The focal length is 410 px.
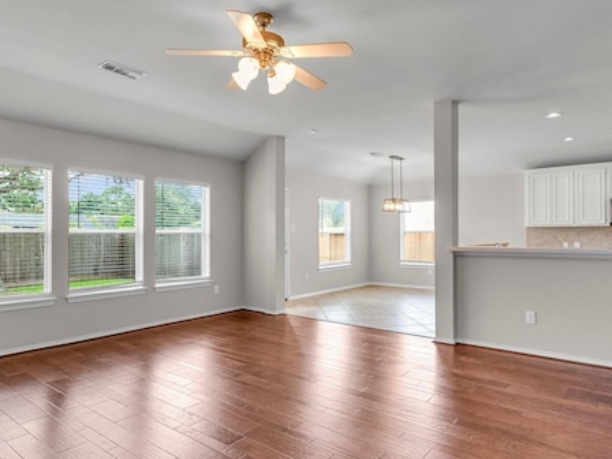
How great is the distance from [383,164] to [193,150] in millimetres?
4100

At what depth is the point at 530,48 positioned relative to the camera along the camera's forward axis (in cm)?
308

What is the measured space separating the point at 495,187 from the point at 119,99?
264 inches

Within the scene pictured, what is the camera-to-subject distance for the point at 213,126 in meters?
5.57

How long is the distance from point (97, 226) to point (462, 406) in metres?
4.51

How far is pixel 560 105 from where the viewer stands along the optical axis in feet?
14.6

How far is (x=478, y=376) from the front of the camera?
3.40 m

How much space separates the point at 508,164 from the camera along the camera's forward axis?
7381 mm

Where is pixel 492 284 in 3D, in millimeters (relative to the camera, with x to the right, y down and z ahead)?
(2006, 597, 4267)

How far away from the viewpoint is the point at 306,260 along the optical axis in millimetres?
8095

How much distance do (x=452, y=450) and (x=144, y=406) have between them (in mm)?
2104

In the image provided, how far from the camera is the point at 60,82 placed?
402 cm

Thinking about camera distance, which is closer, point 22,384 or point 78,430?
point 78,430

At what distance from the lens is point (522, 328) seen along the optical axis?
408 cm

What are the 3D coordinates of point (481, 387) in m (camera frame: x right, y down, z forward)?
(1.40, 1.26, 3.15)

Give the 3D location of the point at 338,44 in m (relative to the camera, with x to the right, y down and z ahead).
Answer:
(0.19, -1.06, 2.39)

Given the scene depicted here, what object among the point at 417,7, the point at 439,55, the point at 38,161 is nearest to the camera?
the point at 417,7

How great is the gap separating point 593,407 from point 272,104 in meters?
4.06

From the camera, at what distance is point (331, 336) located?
15.9ft

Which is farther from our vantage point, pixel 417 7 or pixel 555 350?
pixel 555 350

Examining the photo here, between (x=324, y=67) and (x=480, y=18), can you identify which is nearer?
(x=480, y=18)

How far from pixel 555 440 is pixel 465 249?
7.61 feet

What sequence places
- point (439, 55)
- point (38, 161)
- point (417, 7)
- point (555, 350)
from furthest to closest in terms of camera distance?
point (38, 161), point (555, 350), point (439, 55), point (417, 7)
